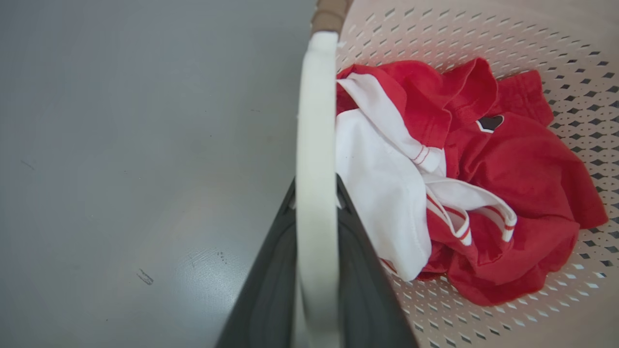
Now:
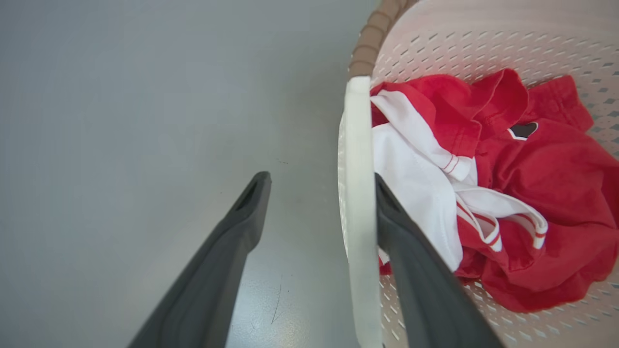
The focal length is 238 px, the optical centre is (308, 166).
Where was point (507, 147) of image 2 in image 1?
[474, 139]
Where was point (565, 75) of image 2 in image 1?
[531, 70]
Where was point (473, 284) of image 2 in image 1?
[439, 278]
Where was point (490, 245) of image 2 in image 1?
[460, 239]
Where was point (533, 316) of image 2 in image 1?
[498, 309]
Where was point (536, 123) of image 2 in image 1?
[502, 116]
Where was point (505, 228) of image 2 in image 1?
[474, 221]
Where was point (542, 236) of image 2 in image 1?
[511, 228]
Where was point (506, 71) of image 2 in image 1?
[478, 61]
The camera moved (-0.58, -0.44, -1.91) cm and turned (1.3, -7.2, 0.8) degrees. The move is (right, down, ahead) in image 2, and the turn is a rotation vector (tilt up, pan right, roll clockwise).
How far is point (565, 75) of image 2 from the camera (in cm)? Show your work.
Match in image 1: (531, 70)
Lens distortion: too large to triangulate
Depth by eye ≈ 19.4 cm
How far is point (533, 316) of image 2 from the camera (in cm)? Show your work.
Match in image 1: (498, 309)
Lens distortion: too large to triangulate
Depth by eye ≈ 17.0 cm
